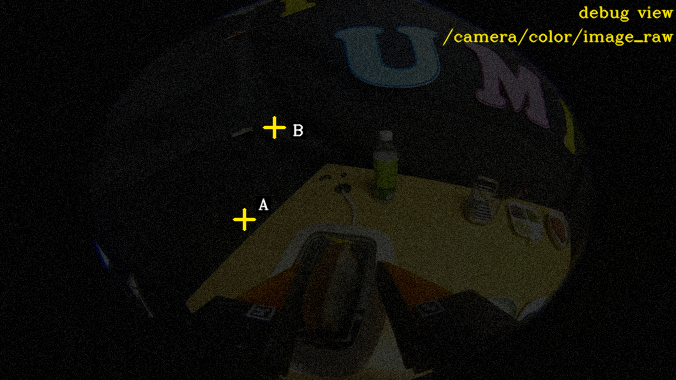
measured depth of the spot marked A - 0.768 m
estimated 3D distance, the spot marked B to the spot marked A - 0.529 m
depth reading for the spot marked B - 0.670 m
